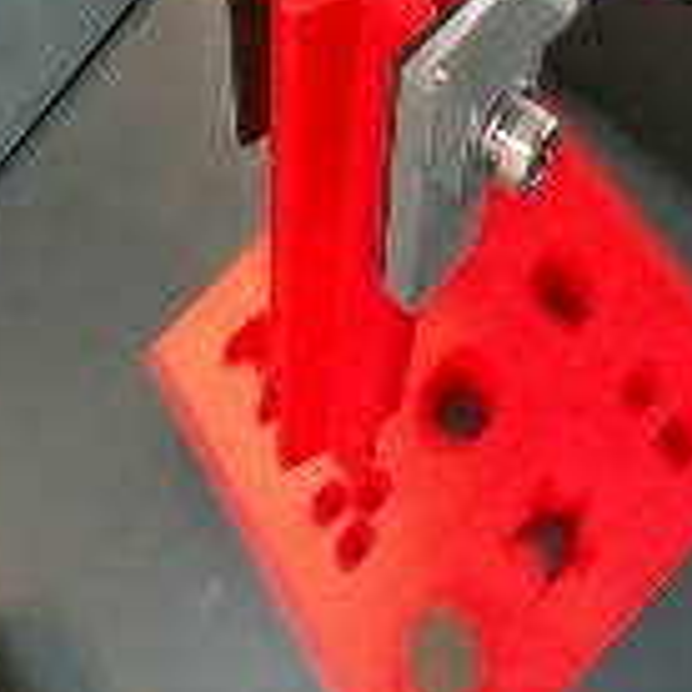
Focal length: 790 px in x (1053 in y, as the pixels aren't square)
Operator: In this picture, how far from the camera is point [127, 137]?
Robot: 51.5 cm
Operator: How far from the camera would you say point [503, 233] is?
Robot: 41.6 cm
Operator: Guess how far point [453, 403] is from the lens.
Robot: 43.5 cm
Operator: Say which is nearer to the lens: point [564, 624] or point [2, 358].
Robot: point [564, 624]
Operator: Tell me the distance from the camera to point [288, 513].
Robot: 39.1 cm
Operator: distance point [2, 358] and point [564, 624]
Robot: 35.1 cm
